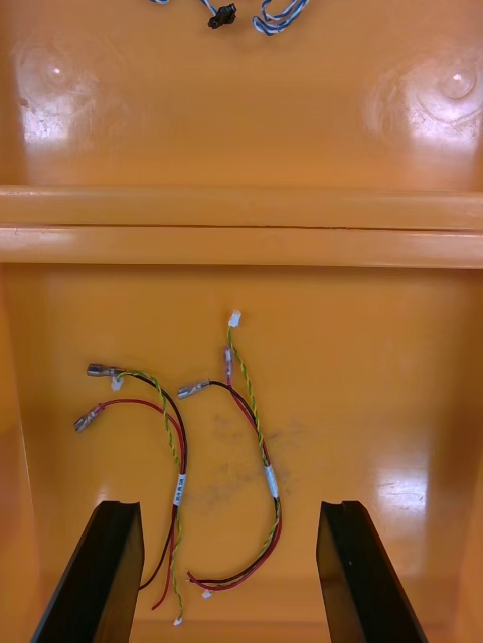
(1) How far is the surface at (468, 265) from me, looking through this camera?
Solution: In camera coordinates, the surface at (468, 265) has a depth of 16.4 cm.
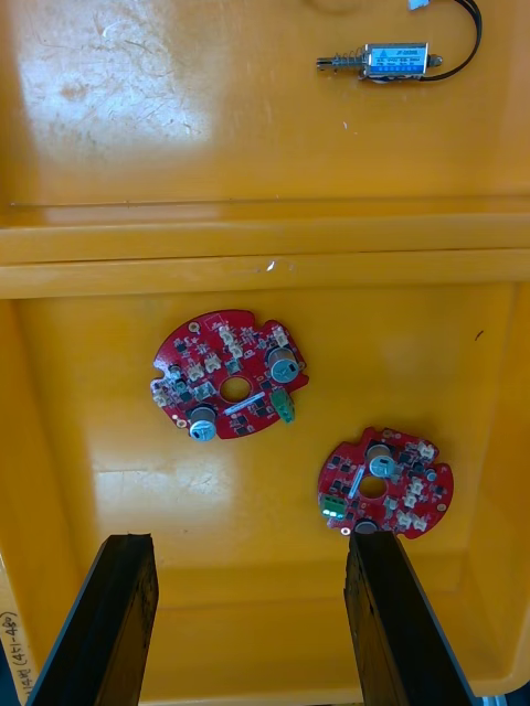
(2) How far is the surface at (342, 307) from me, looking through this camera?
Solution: In camera coordinates, the surface at (342, 307) has a depth of 26.0 cm.
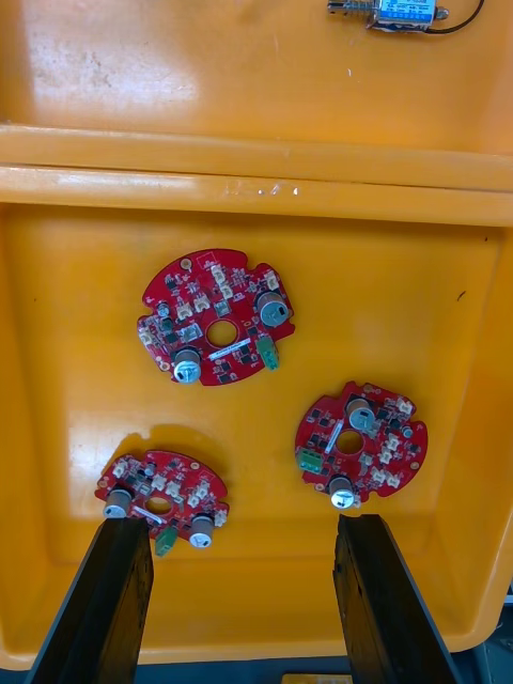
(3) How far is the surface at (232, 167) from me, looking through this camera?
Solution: In camera coordinates, the surface at (232, 167) has a depth of 17.5 cm.
